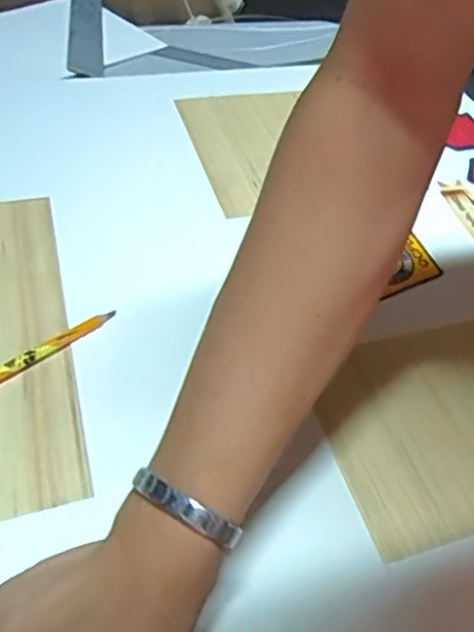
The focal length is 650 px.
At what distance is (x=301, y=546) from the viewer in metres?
0.353

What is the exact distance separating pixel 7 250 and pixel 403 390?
30.2 centimetres

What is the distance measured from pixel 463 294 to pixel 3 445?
33.8 cm

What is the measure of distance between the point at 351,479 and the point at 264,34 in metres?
0.621

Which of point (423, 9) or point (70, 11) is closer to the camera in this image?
point (423, 9)

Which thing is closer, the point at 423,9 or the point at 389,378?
the point at 423,9

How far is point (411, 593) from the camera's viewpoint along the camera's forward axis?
1.139 ft

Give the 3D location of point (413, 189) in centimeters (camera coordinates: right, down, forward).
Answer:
(8.7, -6.3, 31.2)

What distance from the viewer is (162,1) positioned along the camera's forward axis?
3.042 ft

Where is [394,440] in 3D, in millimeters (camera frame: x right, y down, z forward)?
(95, 73, 399)

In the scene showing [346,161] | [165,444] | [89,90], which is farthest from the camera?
[89,90]

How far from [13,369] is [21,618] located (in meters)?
0.163

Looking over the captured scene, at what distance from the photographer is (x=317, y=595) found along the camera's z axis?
33.9 centimetres

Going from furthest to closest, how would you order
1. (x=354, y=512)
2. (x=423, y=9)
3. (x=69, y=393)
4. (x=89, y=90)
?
1. (x=89, y=90)
2. (x=69, y=393)
3. (x=354, y=512)
4. (x=423, y=9)

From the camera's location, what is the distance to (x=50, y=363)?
42.9cm

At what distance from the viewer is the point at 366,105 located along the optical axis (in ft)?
0.940

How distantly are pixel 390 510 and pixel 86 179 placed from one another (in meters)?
0.486

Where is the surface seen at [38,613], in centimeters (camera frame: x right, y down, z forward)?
(-8.1, 12.1, 29.3)

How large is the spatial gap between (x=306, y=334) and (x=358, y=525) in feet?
0.413

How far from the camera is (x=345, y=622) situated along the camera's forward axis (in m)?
0.334

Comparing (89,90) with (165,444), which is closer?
(165,444)

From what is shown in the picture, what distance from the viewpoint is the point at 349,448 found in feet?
1.281

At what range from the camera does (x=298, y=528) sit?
0.357m
